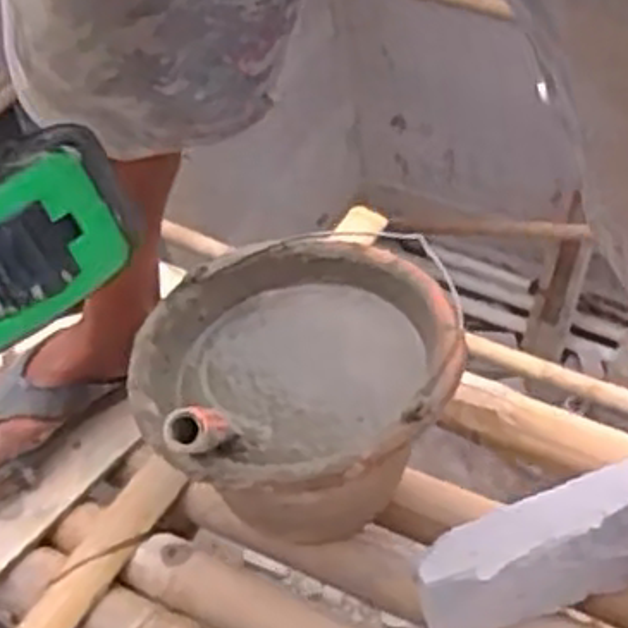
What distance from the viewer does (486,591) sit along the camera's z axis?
0.823 metres

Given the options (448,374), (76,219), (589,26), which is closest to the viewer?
(76,219)

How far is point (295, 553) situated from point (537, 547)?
0.215 m

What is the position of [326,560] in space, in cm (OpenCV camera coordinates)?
(1.0, 20.1, 92.6)

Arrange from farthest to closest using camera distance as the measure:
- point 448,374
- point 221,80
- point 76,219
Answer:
1. point 448,374
2. point 221,80
3. point 76,219

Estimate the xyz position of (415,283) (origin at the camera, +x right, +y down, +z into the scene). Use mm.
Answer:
(83, -25, 909)

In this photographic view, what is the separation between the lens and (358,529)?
933mm

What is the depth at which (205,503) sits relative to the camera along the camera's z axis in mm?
979

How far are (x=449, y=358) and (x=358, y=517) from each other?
177 millimetres

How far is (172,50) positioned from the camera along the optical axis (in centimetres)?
67.3

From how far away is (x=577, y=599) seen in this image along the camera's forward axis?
2.842 ft

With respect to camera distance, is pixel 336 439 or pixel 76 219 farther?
pixel 336 439

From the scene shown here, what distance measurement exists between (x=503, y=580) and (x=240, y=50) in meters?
0.423

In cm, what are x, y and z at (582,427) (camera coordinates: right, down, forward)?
(24.1, 10.2, 99.7)

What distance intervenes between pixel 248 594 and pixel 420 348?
24.1cm

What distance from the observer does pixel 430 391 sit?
81.8 centimetres

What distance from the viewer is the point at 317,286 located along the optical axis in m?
0.952

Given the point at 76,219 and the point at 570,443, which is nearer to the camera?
the point at 76,219

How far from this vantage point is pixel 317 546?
93.0 cm

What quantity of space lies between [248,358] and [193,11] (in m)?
0.339

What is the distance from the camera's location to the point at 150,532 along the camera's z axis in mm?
960

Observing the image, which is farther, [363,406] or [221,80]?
[363,406]

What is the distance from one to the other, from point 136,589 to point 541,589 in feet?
1.065
